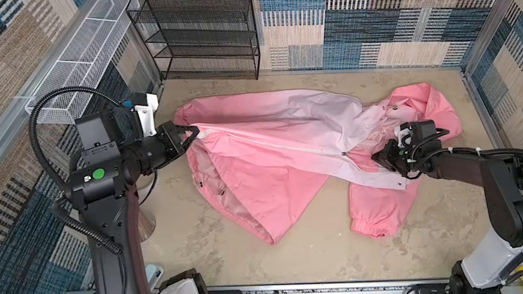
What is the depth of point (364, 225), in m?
0.844
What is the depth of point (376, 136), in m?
0.949
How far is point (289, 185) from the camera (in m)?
0.932
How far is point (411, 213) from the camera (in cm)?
88.7
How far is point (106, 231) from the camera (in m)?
0.421
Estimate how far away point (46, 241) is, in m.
0.724
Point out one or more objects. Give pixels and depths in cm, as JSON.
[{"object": "black wire shelf rack", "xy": [193, 31], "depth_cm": 111.9}]
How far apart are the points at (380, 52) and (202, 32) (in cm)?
65.0
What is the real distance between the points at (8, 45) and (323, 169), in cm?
74.0
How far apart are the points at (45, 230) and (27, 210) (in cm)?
7.4
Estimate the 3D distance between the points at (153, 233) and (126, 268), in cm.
51.4
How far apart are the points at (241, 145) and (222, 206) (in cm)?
22.3
